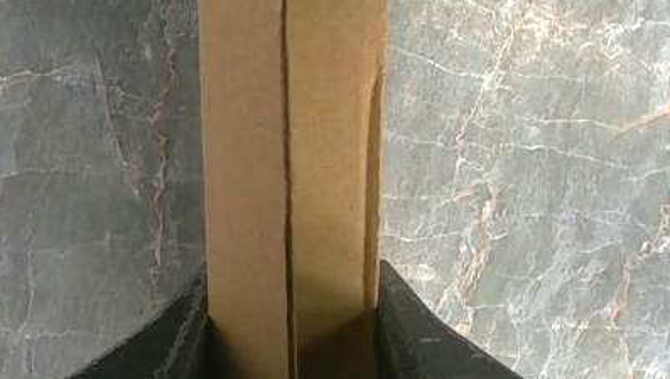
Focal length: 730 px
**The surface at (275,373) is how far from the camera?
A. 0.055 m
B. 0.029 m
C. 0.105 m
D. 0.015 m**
C

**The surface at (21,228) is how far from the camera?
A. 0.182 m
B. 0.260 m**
A

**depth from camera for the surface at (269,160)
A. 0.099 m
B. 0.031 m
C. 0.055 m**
A

